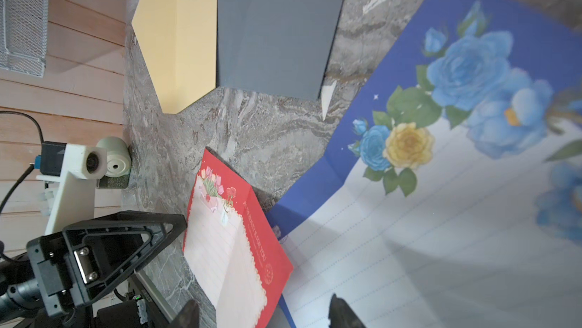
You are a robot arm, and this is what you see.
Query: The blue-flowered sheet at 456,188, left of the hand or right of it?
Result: right
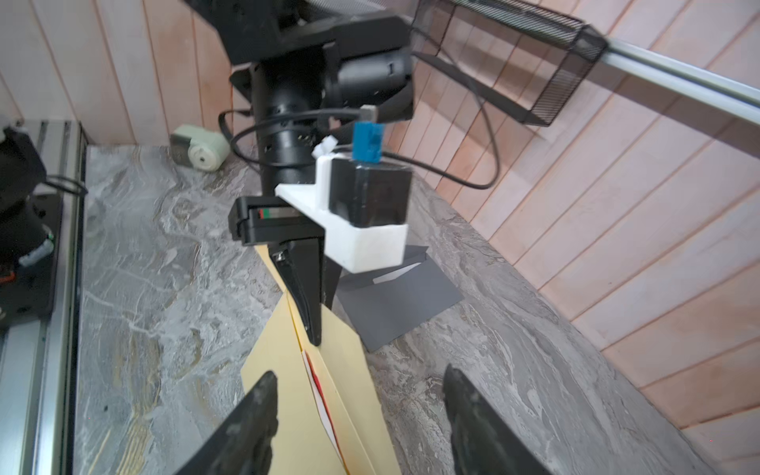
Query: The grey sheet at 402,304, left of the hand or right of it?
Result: right
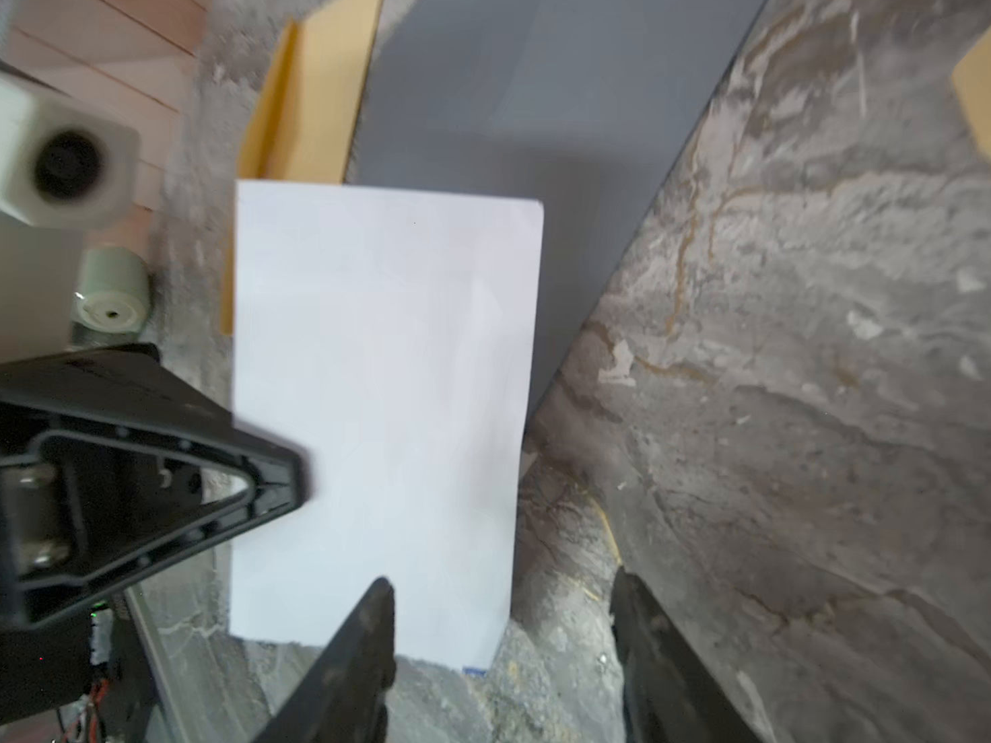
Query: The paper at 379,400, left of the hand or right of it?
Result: left
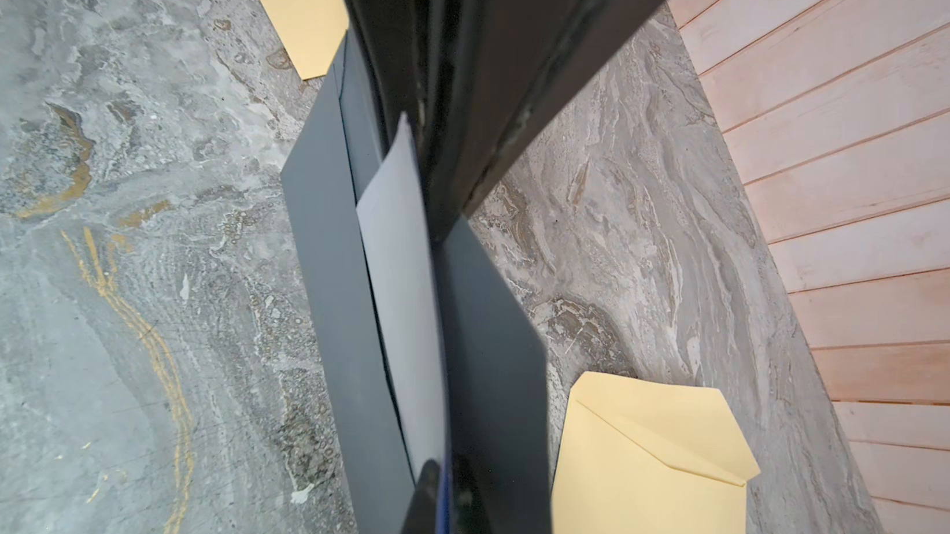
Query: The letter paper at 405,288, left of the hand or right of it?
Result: left
